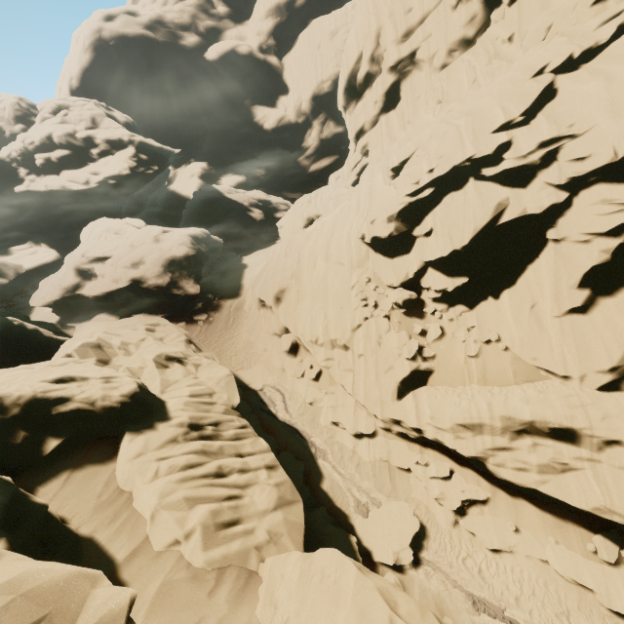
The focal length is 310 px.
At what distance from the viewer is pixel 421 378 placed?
616 inches

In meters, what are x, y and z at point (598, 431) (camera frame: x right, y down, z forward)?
(9.92, 4.14, 10.81)

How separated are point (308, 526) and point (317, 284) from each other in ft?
48.1

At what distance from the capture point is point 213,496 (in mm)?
10062

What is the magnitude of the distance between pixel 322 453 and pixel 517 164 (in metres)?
15.9

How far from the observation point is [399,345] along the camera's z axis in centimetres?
1625

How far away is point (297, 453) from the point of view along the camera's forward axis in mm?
15859

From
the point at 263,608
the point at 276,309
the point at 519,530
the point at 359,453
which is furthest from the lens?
the point at 276,309

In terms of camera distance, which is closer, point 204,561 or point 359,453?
point 204,561

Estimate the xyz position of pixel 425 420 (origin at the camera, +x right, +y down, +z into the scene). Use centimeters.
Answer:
(505, 483, 1388)

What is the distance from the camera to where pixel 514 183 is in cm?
1366

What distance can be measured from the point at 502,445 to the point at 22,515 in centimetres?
1528

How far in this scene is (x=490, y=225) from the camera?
14008mm

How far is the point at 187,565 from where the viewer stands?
8.16m

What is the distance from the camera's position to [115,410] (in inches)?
448

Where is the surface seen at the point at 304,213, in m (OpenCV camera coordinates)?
(-0.75, -10.11, 31.86)

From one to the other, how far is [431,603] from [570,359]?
1016cm

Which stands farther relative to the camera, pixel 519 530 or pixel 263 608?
pixel 519 530

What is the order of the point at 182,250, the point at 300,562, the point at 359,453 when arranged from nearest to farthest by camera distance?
1. the point at 300,562
2. the point at 359,453
3. the point at 182,250

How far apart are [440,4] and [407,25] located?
304cm

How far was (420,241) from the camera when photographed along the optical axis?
55.8 ft

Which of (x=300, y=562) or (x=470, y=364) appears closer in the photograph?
(x=300, y=562)

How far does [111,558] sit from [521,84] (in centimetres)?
2270
